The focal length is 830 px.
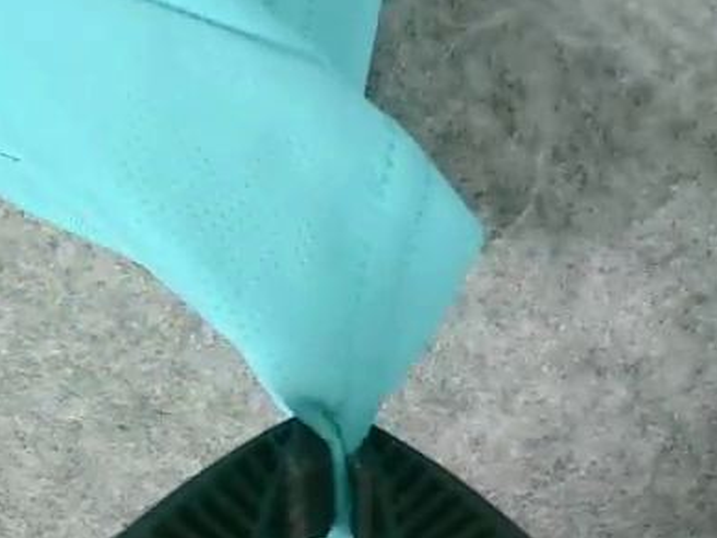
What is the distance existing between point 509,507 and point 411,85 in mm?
121

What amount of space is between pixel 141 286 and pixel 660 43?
135mm

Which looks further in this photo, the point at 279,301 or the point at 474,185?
the point at 474,185

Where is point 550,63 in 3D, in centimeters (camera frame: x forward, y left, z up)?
(18.7, -4.3, 4.6)

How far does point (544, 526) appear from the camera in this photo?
235mm

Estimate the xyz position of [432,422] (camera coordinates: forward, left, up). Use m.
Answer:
(0.223, -0.020, -0.041)

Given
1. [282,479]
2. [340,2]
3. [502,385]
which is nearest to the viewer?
[282,479]

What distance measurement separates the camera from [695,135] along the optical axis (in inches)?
7.56

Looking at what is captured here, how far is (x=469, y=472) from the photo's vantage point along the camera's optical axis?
0.23 metres

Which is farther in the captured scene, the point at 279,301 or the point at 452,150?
the point at 452,150

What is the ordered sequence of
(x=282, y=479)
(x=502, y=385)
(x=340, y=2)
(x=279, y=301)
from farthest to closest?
(x=502, y=385) > (x=340, y=2) > (x=279, y=301) > (x=282, y=479)

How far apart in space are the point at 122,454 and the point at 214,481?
0.13m

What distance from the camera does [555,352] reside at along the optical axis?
0.21m

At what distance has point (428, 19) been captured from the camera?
18.5 cm

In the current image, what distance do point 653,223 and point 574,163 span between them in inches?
0.99

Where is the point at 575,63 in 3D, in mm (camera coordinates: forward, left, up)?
(187, -48, 46)

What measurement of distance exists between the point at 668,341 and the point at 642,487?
45 millimetres

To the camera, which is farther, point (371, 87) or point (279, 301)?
point (371, 87)

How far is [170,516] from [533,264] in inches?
4.93

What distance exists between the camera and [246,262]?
5.73 inches

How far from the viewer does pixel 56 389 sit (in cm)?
22.4

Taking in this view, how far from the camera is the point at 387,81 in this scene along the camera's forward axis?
0.19 meters

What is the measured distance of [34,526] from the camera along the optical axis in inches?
9.55
